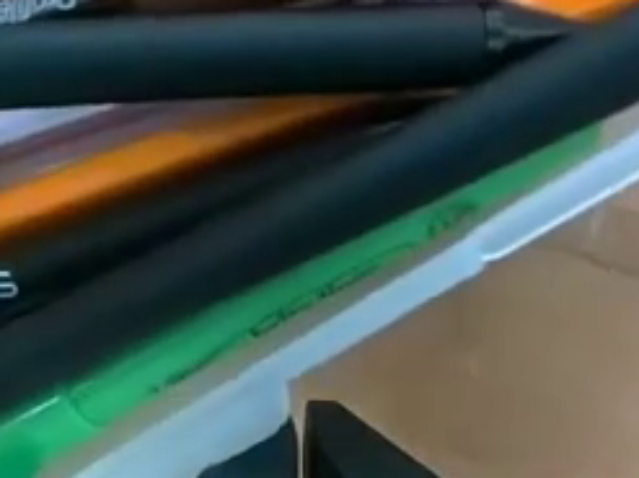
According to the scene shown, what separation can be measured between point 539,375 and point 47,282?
0.07 metres

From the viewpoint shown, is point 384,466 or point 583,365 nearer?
point 384,466

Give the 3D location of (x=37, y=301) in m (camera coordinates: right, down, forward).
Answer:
(-0.038, 0.008, 0.109)

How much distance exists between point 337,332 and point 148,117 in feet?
0.13

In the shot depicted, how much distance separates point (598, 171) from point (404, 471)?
5.0 cm

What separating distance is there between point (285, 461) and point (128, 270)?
34 mm

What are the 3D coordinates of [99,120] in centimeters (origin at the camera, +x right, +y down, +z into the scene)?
(-2.9, -1.6, 11.1)

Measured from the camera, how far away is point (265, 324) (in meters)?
0.11

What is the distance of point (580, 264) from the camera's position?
0.375 ft

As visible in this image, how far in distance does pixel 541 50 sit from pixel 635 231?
0.095ft

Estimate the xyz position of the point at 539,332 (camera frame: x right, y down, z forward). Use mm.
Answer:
(29, 13, 115)

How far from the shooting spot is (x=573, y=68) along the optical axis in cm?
9.8

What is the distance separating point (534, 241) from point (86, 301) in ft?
0.19

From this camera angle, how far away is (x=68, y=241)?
108 mm

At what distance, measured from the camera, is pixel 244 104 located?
0.11 metres

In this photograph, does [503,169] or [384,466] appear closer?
[384,466]

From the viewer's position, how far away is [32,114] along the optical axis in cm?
11.3

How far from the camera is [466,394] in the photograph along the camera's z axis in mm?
117

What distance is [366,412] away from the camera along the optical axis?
11.9cm

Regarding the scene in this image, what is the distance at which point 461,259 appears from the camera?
0.376 ft
